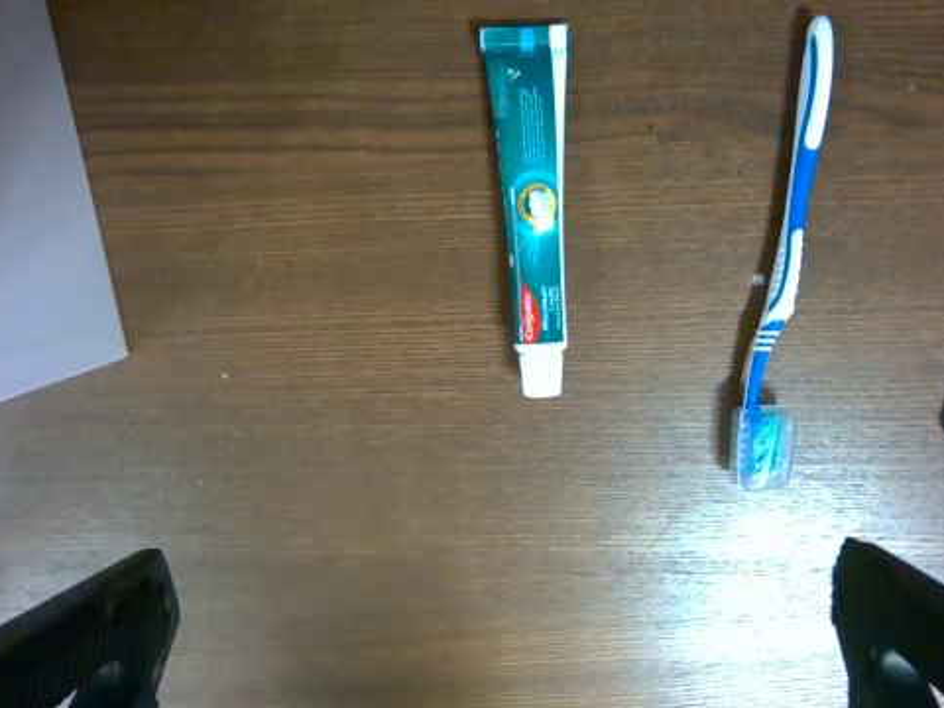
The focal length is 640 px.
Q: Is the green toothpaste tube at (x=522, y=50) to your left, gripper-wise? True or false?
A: False
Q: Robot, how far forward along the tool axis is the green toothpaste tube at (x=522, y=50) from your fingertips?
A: The green toothpaste tube at (x=522, y=50) is 20.3cm ahead.
